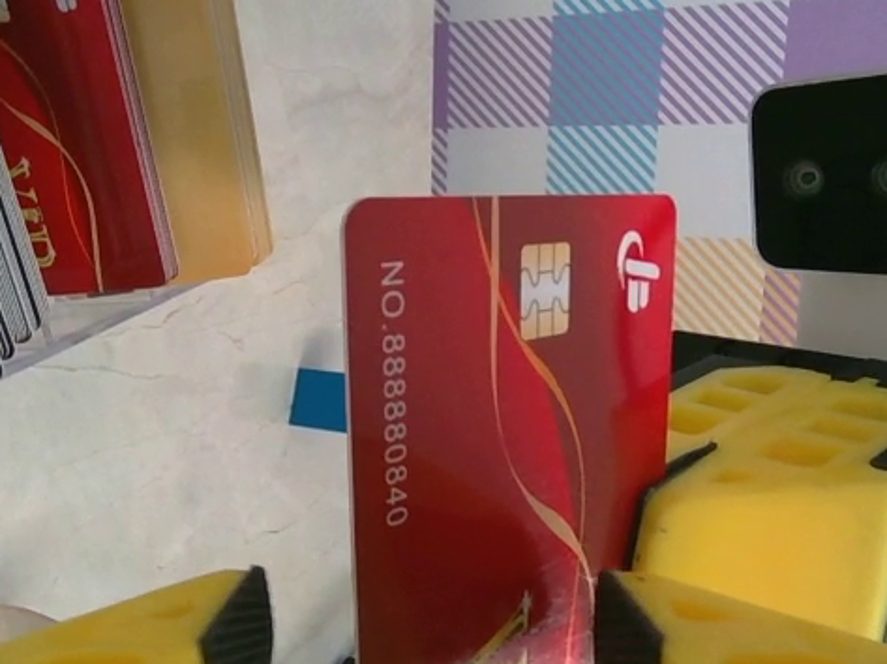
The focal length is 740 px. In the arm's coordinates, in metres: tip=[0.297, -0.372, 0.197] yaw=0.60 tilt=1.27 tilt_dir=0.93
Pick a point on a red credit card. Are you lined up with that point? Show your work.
Red credit card: at (514, 441)
Spot straight below the gripper: (432, 609)
Gap right in the picture ≈ -0.001 m
Gap up in the picture ≈ 0.022 m
Picture right, in the arm's axes = (cos(yaw), sin(yaw)) = (cos(0.60), sin(0.60)) = (0.825, 0.565)
Picture up, in the arm's axes = (-sin(yaw), cos(yaw)) = (-0.565, 0.825)
Move = gap right × picture right + gap up × picture up = -0.001 × (0.825, 0.565) + 0.022 × (-0.565, 0.825) = (-0.013, 0.018) m
Target = tip + move = (0.297, -0.372) + (-0.013, 0.018) = (0.284, -0.354) m
Length of the move = √((-0.013)² + 0.018²) = 0.022 m
Lined up (within 0.02 m)? 0.022 ≥ 0.02, so no
